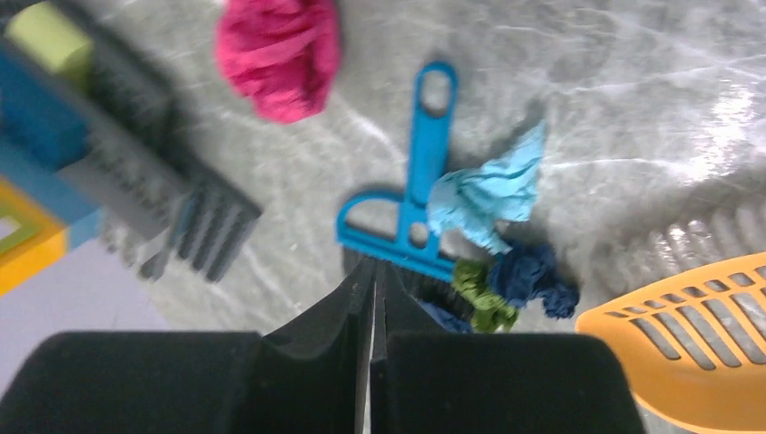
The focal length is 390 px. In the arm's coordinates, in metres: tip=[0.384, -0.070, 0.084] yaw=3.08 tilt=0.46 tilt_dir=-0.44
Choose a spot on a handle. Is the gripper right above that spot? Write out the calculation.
Handle: pixel (429, 145)
Spot straight below the gripper: (432, 178)
Gap right in the image ≈ -0.005 m
Gap up in the image ≈ 0.014 m
Image right, in the arm's axes = (cos(yaw), sin(yaw)) = (cos(3.08), sin(3.08)) = (-0.998, 0.062)
Image up, in the arm's axes = (-sin(yaw), cos(yaw)) = (-0.062, -0.998)
Move = gap right × image right + gap up × image up = -0.005 × (-0.998, 0.062) + 0.014 × (-0.062, -0.998) = (0.004, -0.014) m
Goal = tip + move = (0.384, -0.070) + (0.004, -0.014) = (0.388, -0.084) m
Length of the move = √(0.004² + (-0.014)²) = 0.015 m
Lined up (within 0.02 m)? 0.015 < 0.02, so yes
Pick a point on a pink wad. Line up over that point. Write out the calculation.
Pink wad: pixel (277, 40)
Spot straight below the gripper: (432, 178)
Gap right in the image ≈ -0.058 m
Gap up in the image ≈ 0.065 m
Image right, in the arm's axes = (cos(yaw), sin(yaw)) = (cos(3.08), sin(3.08)) = (-0.998, 0.062)
Image up, in the arm's axes = (-sin(yaw), cos(yaw)) = (-0.062, -0.998)
Move = gap right × image right + gap up × image up = -0.058 × (-0.998, 0.062) + 0.065 × (-0.062, -0.998) = (0.054, -0.068) m
Goal = tip + move = (0.384, -0.070) + (0.054, -0.068) = (0.438, -0.138) m
Length of the move = √(0.054² + (-0.068)²) = 0.087 m
Lined up to begin with (within 0.02 m)? 0.087 ≥ 0.02, so no
